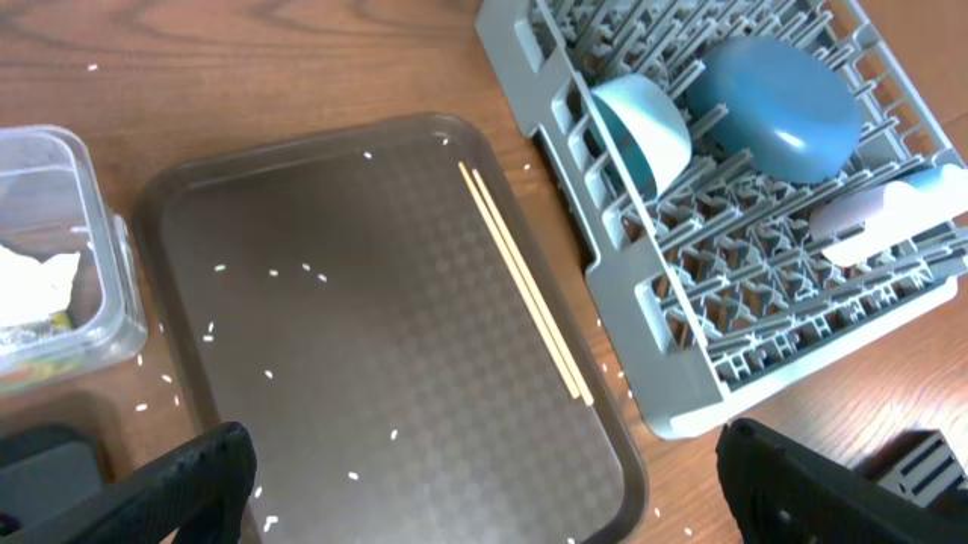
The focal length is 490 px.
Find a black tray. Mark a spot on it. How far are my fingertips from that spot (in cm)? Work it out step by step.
Where the fingertips would meet: pixel (483, 446), depth ≈ 9.5 cm
Black tray: pixel (398, 346), depth ≈ 39.5 cm
Forward = object depth - fingertip depth = 39.5 - 9.5 = 30.0 cm
Right of the fingertips ≈ -7.1 cm
Down from the fingertips ≈ 2.6 cm
Distance = √(forward² + right² + down²) = √(30.0² + (-7.1)² + 2.6²) = 30.9 cm
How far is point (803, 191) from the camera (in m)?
0.501
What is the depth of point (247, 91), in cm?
43.2
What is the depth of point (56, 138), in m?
0.278
